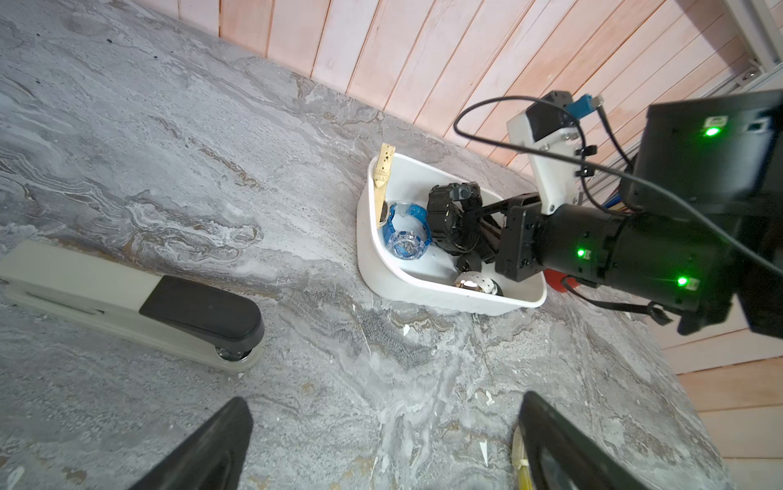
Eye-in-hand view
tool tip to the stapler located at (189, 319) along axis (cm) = 7
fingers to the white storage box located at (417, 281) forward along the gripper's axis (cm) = 14
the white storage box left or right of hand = right
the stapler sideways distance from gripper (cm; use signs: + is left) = 12
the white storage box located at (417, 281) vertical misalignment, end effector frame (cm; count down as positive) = 4
